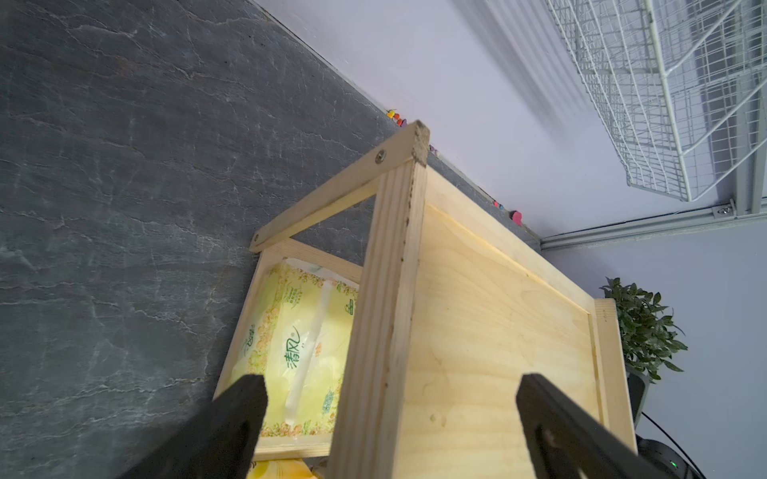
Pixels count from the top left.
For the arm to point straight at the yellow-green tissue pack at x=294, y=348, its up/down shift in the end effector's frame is 9 centimetres down.
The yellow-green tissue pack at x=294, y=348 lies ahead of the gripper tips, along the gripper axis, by 10 centimetres.
